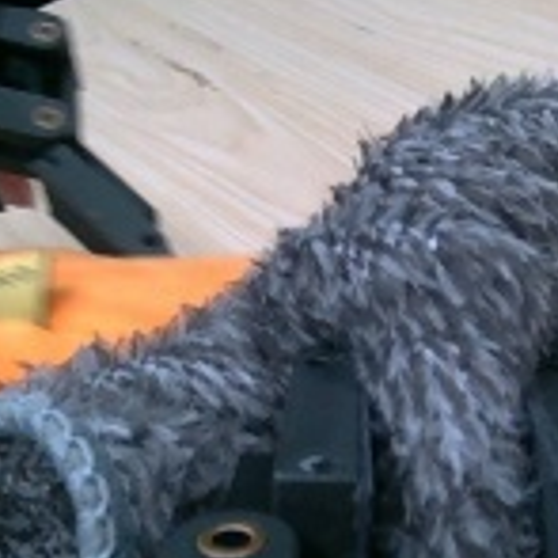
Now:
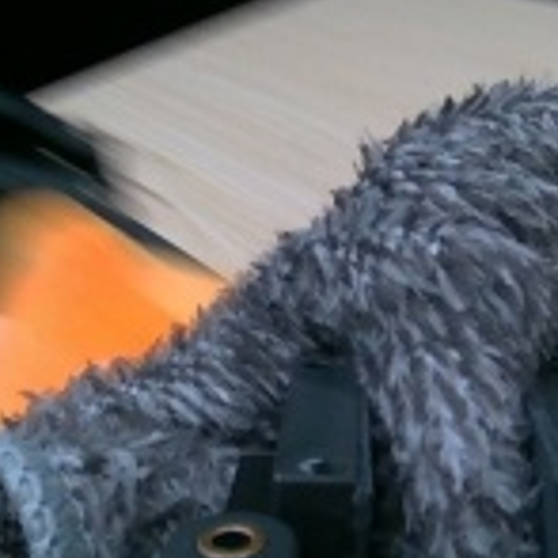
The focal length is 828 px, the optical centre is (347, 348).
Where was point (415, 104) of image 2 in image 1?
out of view
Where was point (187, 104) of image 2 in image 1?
out of view
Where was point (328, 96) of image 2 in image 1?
out of view
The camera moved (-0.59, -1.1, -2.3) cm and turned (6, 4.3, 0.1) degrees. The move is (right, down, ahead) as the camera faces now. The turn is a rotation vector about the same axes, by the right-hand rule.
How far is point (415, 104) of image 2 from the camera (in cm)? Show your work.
Match in image 1: out of view, so can't triangulate
Estimated depth ≈ 48.0 cm
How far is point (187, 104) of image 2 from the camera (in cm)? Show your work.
Match in image 1: out of view, so can't triangulate
Estimated depth ≈ 52.6 cm
